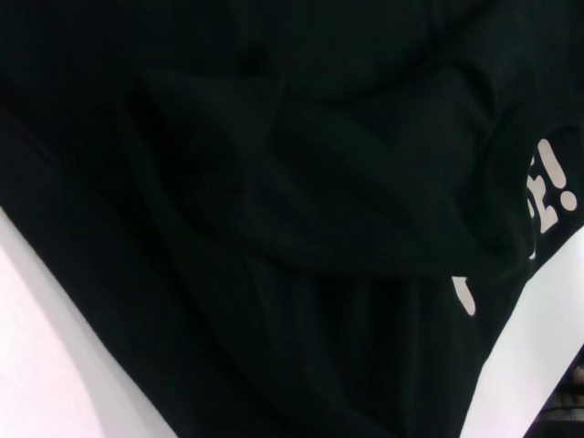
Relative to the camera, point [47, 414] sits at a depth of 20.9 cm.
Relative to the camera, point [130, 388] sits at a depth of 23.1 cm.
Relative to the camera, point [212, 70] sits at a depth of 26.1 cm.
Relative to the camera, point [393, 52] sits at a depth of 33.7 cm.
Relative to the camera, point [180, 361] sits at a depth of 23.6 cm.
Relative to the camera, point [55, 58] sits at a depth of 21.8 cm.
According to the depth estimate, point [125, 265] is 22.7 cm from the camera.
